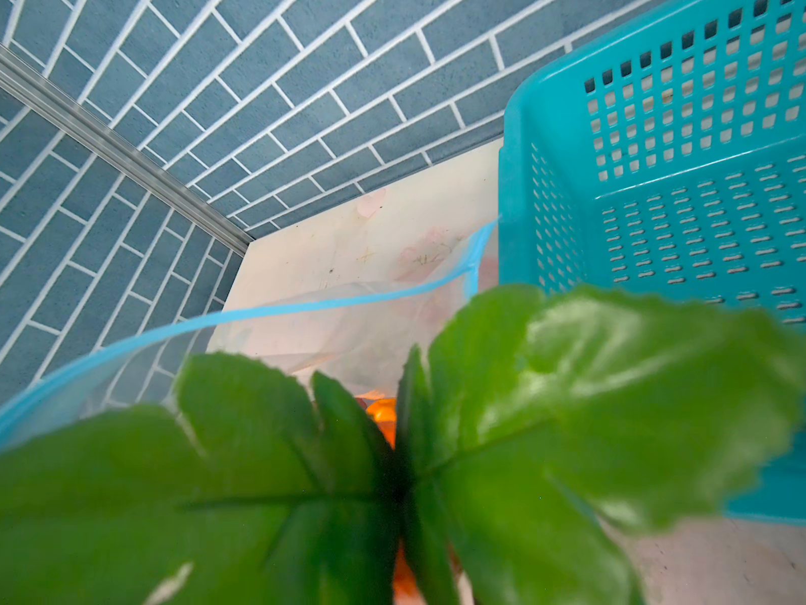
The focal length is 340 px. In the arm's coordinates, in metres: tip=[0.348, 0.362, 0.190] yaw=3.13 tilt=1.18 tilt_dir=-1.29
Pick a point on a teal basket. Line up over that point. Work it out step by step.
Teal basket: pixel (684, 158)
Where the gripper would land: (389, 512)
Gap right in the picture ≈ 0.160 m
Gap up in the picture ≈ 0.225 m
Picture right, in the arm's axes = (cos(yaw), sin(yaw)) = (cos(3.13), sin(3.13)) = (-1.000, 0.012)
Picture up, in the arm's axes = (-sin(yaw), cos(yaw)) = (-0.012, -1.000)
Move = gap right × picture right + gap up × picture up = 0.160 × (-1.000, 0.012) + 0.225 × (-0.012, -1.000) = (-0.163, -0.223) m
Target = tip + move = (0.348, 0.362) + (-0.163, -0.223) = (0.185, 0.139) m
Length of the move = √((-0.163)² + (-0.223)²) = 0.276 m
Lined up before moving (within 0.02 m)? 0.276 ≥ 0.02, so no
